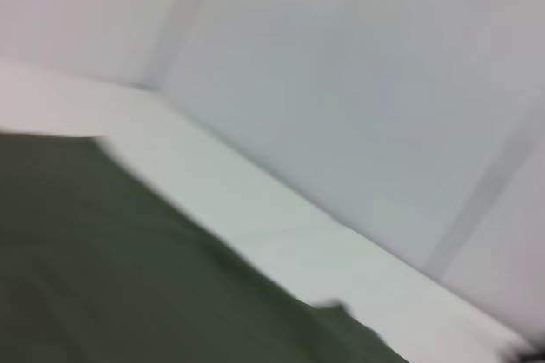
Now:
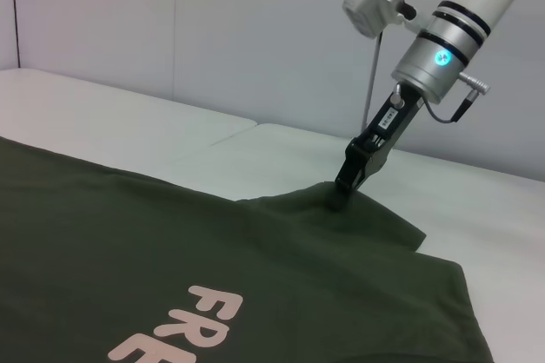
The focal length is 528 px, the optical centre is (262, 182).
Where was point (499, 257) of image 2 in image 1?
out of view
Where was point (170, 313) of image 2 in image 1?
out of view
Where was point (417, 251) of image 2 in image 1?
out of view
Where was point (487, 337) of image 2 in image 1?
out of view
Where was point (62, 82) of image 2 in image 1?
[153, 115]
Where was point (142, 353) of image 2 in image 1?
out of view
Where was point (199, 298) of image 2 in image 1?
out of view
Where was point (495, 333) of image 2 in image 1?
out of view
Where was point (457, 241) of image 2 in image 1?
out of view
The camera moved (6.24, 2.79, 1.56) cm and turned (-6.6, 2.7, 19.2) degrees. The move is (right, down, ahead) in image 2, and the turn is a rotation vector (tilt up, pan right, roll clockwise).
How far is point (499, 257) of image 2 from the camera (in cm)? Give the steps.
Same point in image 1: out of view, so can't triangulate
Depth: about 51.4 cm
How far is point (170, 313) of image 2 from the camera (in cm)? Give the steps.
Same point in image 1: out of view, so can't triangulate
Depth: about 38.5 cm
